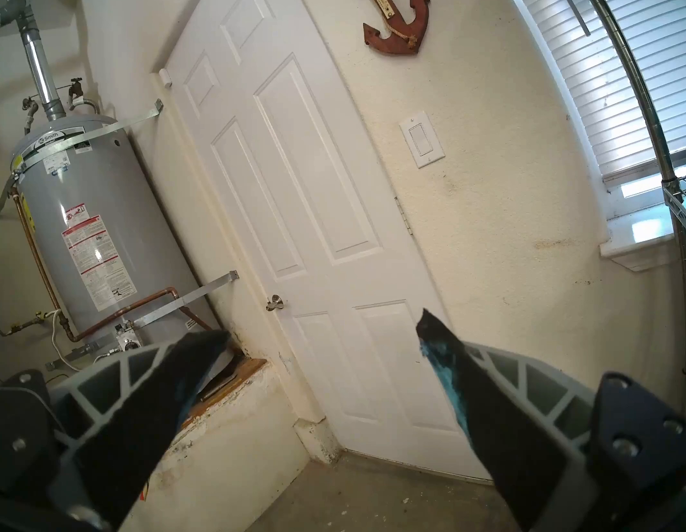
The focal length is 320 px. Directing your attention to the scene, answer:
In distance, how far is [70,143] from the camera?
1145 millimetres

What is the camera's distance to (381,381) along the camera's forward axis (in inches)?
46.40

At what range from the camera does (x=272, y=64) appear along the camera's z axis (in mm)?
891

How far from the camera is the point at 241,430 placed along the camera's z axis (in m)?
1.357

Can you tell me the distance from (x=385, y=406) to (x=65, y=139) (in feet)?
5.868

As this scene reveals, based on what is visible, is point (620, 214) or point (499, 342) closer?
point (620, 214)

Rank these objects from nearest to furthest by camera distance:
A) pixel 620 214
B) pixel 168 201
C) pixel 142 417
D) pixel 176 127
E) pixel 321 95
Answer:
pixel 142 417, pixel 620 214, pixel 321 95, pixel 176 127, pixel 168 201

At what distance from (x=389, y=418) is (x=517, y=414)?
131.2 cm

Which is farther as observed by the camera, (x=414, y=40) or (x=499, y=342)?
(x=499, y=342)

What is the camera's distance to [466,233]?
2.374 feet

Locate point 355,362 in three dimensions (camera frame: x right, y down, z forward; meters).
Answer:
(0.050, 0.376, 1.225)

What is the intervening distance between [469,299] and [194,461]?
4.062 feet

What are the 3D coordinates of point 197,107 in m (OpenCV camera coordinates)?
(-0.600, -0.660, 1.187)

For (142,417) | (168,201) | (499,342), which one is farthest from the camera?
(168,201)

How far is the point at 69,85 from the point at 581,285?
2591 millimetres

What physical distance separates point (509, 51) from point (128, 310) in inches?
59.66

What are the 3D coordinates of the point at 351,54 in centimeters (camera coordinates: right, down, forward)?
(2.6, -50.5, 69.7)

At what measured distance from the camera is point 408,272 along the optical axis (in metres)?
0.910

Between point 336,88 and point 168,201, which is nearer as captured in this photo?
point 336,88

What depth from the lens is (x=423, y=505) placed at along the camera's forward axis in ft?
3.662

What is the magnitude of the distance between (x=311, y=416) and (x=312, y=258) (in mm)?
871

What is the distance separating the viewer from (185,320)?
1.386m

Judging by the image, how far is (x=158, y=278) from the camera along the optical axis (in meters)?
1.350
